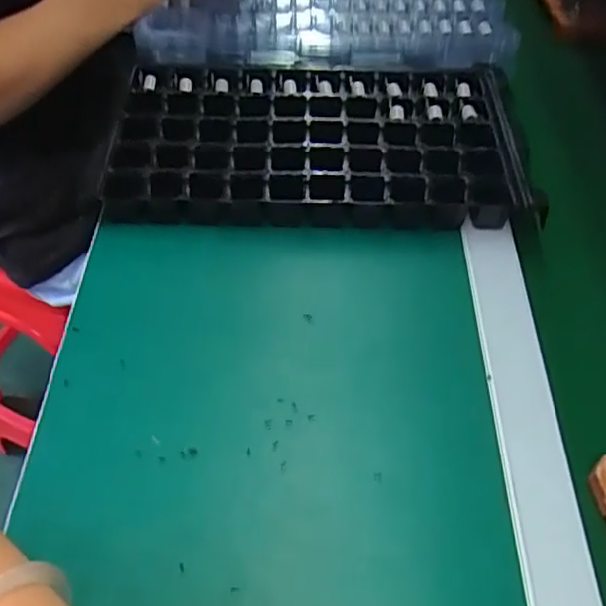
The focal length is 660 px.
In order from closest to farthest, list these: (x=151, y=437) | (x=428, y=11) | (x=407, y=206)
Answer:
(x=151, y=437) → (x=407, y=206) → (x=428, y=11)

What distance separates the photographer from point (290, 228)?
0.54 meters

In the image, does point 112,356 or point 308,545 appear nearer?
point 308,545

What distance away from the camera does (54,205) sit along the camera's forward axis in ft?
2.29

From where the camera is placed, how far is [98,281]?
1.599ft

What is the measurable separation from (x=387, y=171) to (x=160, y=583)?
358 mm

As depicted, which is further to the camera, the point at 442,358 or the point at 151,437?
the point at 442,358

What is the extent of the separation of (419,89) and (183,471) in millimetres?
420

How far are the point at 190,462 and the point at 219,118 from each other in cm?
32.2

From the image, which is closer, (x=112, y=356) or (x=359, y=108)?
(x=112, y=356)

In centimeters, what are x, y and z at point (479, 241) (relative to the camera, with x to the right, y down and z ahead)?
(14.6, -5.0, 55.3)

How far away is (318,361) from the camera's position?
44.7cm

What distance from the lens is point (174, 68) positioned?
0.63 meters

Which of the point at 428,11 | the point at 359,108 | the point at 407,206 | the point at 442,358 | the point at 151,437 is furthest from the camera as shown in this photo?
the point at 428,11

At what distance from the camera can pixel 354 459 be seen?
404 millimetres

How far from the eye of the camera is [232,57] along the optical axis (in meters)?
0.65

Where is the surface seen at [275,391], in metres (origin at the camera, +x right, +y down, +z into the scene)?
(-0.018, 0.059, 0.431)

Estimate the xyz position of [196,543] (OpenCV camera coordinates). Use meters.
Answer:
(-0.062, 0.140, 0.372)

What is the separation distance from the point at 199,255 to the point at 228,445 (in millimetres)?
171

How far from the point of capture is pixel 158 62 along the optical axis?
639 millimetres

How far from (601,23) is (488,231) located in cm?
38.9

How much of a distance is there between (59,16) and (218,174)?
0.24 m

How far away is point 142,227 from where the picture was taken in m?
0.54
